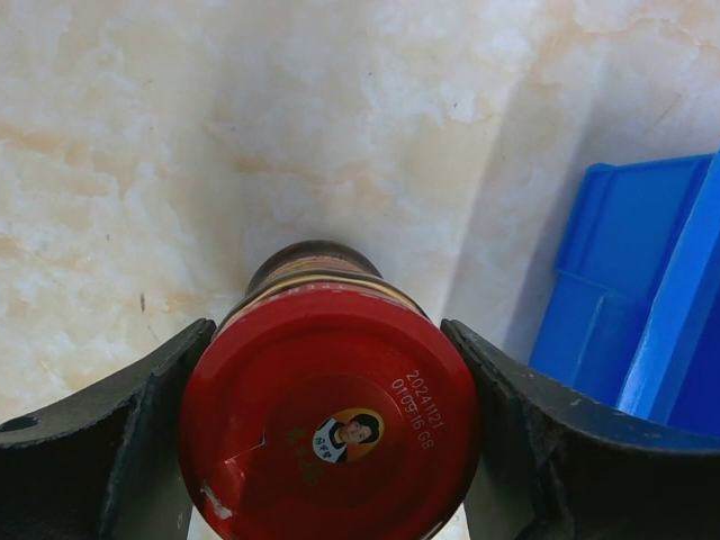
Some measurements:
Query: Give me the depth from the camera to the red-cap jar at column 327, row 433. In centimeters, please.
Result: Around 10.0 cm.
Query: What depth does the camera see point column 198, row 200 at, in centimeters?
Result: Maybe 22.1 cm.
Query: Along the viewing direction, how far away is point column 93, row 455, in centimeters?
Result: 6.3 cm.
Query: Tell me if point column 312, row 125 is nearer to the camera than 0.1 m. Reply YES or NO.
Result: NO
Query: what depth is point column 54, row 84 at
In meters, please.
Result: Approximately 0.207 m.
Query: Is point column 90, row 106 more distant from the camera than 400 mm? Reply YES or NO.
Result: NO
